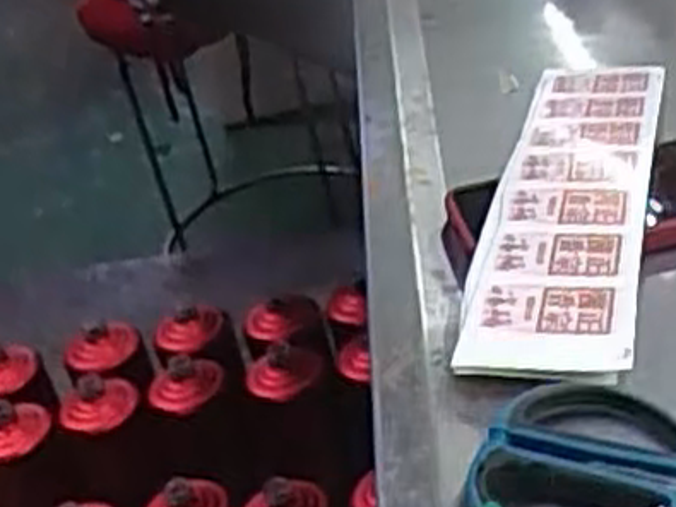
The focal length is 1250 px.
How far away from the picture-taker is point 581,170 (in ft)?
2.10

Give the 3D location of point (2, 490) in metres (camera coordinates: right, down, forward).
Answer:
(-0.345, 0.246, 1.341)

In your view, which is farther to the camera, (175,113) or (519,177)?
(175,113)

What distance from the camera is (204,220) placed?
2.26m

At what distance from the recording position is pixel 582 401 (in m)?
0.49

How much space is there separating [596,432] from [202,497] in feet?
2.27

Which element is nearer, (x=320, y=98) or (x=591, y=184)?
(x=591, y=184)

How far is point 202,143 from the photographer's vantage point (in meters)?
2.15

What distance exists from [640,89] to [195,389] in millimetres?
692

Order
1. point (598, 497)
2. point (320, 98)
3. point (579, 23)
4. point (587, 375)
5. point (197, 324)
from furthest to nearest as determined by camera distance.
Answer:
1. point (320, 98)
2. point (197, 324)
3. point (579, 23)
4. point (587, 375)
5. point (598, 497)

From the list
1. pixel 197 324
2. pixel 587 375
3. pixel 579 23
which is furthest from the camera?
pixel 197 324

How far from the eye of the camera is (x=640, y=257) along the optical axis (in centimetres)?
58.0

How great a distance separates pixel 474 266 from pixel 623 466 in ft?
0.51

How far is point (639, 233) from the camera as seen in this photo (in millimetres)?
601

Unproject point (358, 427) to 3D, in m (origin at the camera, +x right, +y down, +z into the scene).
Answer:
(0.020, 0.170, 1.226)

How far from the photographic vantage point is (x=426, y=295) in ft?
1.92

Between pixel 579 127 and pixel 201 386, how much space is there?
2.343 ft

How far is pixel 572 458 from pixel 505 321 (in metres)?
0.09

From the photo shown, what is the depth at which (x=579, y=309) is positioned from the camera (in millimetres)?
538

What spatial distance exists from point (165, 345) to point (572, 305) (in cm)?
89.5

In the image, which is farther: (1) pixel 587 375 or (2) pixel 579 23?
(2) pixel 579 23

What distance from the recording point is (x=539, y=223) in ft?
1.97

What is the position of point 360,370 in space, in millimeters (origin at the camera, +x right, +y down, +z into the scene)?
(23, 119, 1271)
